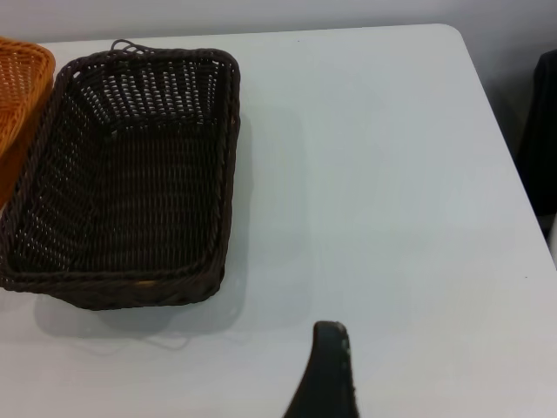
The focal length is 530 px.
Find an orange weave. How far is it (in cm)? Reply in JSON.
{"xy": [26, 63], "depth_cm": 63.6}
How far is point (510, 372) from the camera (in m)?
0.434
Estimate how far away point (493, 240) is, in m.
0.505
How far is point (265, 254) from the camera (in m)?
0.500
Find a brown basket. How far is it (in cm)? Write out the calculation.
Position in the image: (117, 219)
Endpoints: (25, 168), (232, 186)
Span in the image = √((232 − 25)² + (186 − 168)²) = 208 px
Actual span ≈ 19.0 cm
Depth = focal length × actual span / span in the image = 530 × 19.0 / 208 = 48.4 cm
